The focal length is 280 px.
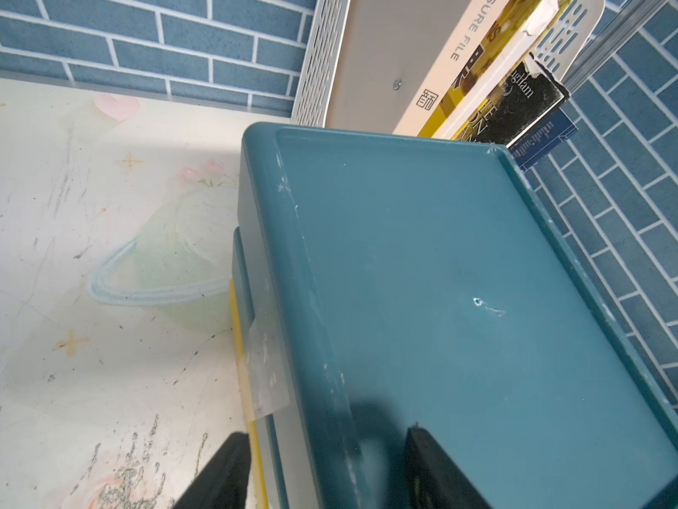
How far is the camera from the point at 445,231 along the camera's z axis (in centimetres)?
15.2

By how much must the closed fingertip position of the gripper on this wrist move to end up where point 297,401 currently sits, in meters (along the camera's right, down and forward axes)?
(-0.009, -0.013, -0.007)

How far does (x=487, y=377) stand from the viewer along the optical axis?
119mm

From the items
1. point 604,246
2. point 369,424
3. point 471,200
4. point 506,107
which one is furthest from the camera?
point 604,246

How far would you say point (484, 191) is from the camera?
0.604 feet

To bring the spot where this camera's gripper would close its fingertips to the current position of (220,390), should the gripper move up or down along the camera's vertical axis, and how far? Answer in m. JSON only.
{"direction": "down", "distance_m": 0.074}

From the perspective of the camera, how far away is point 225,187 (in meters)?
0.397

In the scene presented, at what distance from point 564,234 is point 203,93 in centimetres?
80.1

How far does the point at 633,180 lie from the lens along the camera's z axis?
58.2 cm

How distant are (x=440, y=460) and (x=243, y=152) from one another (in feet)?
0.457

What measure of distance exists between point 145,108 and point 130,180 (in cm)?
12.7

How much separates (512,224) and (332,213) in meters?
0.119

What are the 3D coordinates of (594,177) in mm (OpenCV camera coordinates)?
(538, -151, 636)

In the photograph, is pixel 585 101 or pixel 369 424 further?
pixel 585 101

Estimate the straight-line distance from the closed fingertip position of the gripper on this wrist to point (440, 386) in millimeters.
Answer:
46

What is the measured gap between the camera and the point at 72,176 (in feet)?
1.078

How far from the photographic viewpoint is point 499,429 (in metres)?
0.109

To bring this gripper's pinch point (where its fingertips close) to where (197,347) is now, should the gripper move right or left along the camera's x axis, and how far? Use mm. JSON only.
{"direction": "left", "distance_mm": 146}

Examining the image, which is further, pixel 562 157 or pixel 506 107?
pixel 562 157

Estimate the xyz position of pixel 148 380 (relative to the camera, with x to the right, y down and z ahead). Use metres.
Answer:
(-0.184, 0.113, 0.260)

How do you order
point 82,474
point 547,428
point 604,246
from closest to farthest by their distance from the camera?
point 547,428 → point 82,474 → point 604,246

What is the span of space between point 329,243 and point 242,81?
470 mm

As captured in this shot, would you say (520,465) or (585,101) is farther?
(585,101)

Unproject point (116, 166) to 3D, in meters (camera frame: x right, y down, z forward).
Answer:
(-0.282, -0.104, 0.354)

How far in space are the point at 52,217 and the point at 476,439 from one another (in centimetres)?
42.5

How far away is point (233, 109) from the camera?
495 millimetres

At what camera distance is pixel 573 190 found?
0.671 m
